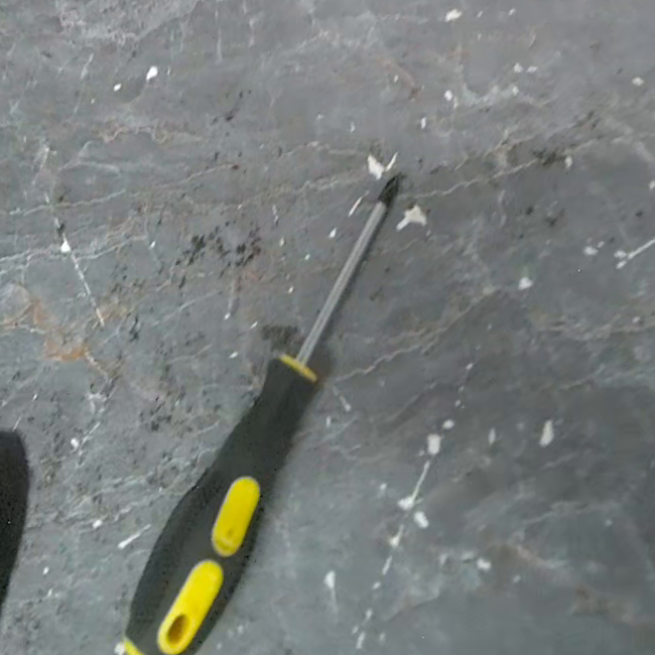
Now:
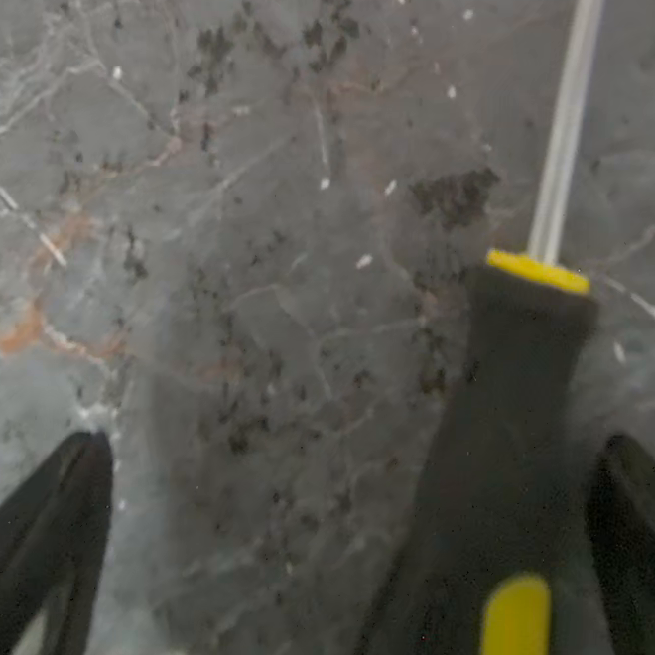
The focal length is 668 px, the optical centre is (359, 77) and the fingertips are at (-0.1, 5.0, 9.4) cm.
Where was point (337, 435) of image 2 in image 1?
[199, 431]
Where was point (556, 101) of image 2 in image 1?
[331, 304]
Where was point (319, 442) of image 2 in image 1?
[190, 433]
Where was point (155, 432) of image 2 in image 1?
[119, 412]
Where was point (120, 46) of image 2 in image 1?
[157, 233]
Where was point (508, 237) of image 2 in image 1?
[291, 353]
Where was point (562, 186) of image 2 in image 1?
[323, 341]
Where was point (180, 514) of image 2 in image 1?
[119, 453]
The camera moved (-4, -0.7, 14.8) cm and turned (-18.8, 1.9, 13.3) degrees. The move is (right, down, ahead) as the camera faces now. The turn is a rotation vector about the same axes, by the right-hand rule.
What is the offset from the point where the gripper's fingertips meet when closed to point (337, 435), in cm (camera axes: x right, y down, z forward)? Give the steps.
In image 1: (199, 431)
Lens distortion: small, but non-square pixels can throw off triangulation
Depth by eye ≈ 10.3 cm
Right of the camera ≈ -0.3 cm
Down from the camera ≈ 5.2 cm
From the fingertips = (right, down, depth) − fingertips = (-0.3, 5.2, 10.3) − (-0.1, 5.0, 9.4) = (-0.2, 0.2, 0.9) cm
Is that point where the fingertips would close? maybe
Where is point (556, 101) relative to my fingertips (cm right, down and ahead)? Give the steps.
In image 1: (331, 304)
Lens distortion: small
Corrected for the turn = (331, 304) rotated by (18.8, -1.9, -13.3) degrees = (336, 81)
Disparity in x = 336 − 556 = -220 px
Pixels from centre = 336 − 359 = -23 px
Depth = (focal length × move right − pixels from centre × move ahead) / disparity = (668 × (-4) − (-23) × 14.8) / (-220) = (-2672 − (-340.4)) / (-220) = -2331.6 / (-220) = 10.6 cm
Right of the camera = (x − centre x) × depth / focal length = (556 − 359) × 10.6 / 668 = 3.1 cm
Down from the camera = (y − centre y) × depth / focal length = (101 − 77) × 10.6 / 668 = 0.4 cm
From the fingertips = (right, down, depth) − fingertips = (3.1, 0.4, 10.6) − (-0.1, 5.0, 9.4) = (3.2, -4.6, 1.2) cm
Is that point where the fingertips would close? no
